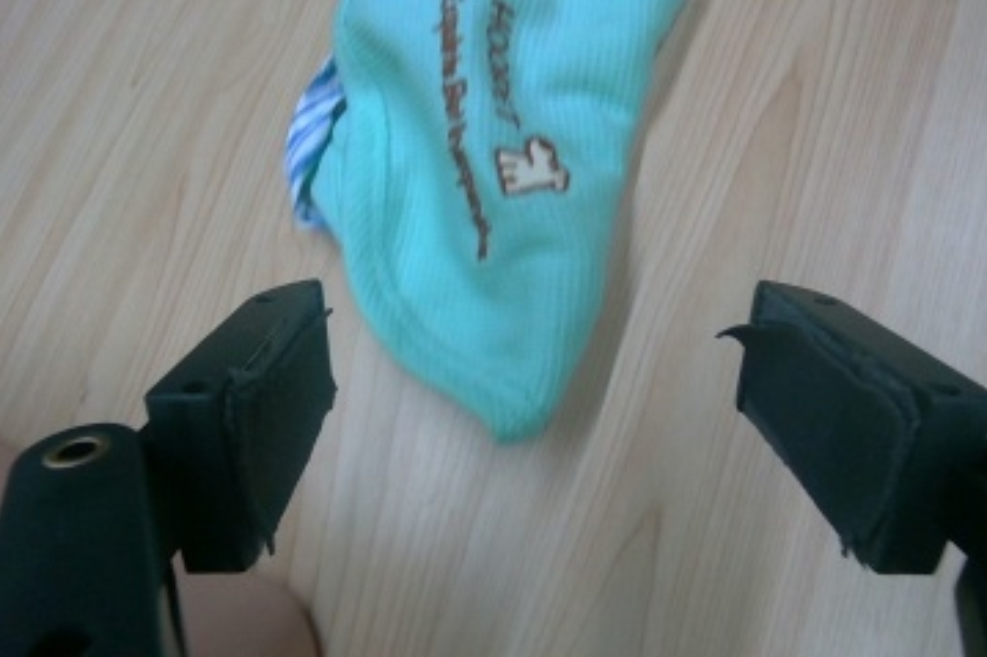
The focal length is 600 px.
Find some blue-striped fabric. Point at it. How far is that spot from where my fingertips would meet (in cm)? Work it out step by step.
Where the fingertips would meet: pixel (545, 338), depth ≈ 11.2 cm
Blue-striped fabric: pixel (323, 100), depth ≈ 22.7 cm
Forward = object depth - fingertip depth = 22.7 - 11.2 = 11.5 cm
Right of the fingertips ≈ -7.5 cm
Down from the fingertips ≈ -8.9 cm
Straight-line distance = sqrt(forward^2 + right^2 + down^2) = sqrt(11.5^2 + (-7.5)^2 + (-8.9)^2) = 16.4 cm
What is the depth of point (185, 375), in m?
0.07
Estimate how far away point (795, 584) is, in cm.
15.6
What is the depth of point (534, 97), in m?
0.18
